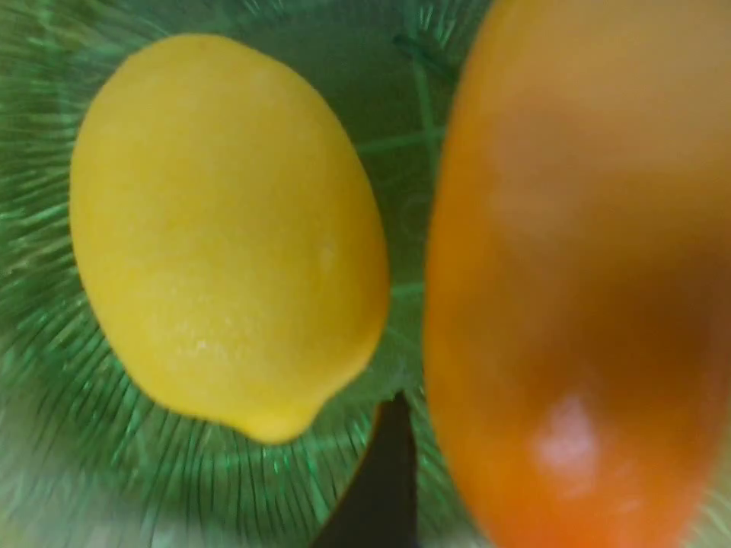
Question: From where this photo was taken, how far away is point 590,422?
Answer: About 11.8 centimetres.

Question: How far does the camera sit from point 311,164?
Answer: I'd estimate 13.7 centimetres.

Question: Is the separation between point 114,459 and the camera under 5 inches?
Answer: No

